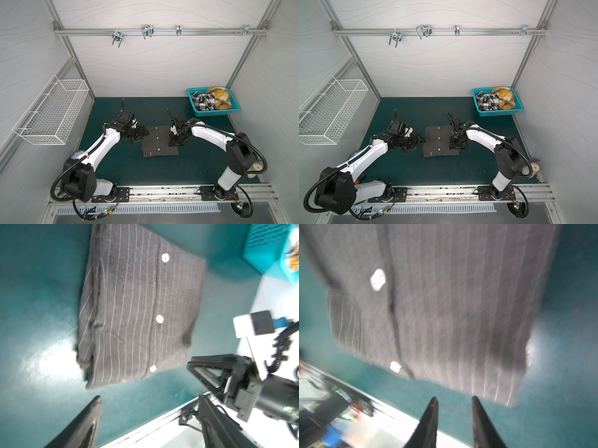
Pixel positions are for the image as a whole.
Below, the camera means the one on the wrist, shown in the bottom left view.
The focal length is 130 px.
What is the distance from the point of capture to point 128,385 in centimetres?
26.5

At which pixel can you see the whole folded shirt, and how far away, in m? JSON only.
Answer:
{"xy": [139, 311], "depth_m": 0.193}

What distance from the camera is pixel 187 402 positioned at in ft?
1.49

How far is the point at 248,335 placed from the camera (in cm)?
18.6

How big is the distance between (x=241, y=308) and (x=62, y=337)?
589mm

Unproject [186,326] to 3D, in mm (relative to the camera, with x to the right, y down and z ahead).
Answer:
(79, -19, 270)

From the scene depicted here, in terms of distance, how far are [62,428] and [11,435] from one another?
0.06 m

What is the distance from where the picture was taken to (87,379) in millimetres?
207

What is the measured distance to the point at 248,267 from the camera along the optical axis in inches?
16.65

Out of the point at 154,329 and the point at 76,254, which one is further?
the point at 154,329

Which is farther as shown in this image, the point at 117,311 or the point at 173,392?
the point at 173,392

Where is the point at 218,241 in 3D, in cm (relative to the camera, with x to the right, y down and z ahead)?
(16.2, -20.9, 29.2)

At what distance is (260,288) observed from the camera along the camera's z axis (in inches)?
21.29

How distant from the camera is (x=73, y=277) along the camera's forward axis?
15.5cm

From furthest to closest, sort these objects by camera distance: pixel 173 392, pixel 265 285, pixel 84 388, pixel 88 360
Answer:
pixel 265 285 > pixel 173 392 > pixel 84 388 > pixel 88 360

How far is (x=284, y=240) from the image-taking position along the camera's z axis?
28.3cm

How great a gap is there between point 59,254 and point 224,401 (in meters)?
0.29

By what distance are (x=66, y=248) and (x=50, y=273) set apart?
0.03 meters
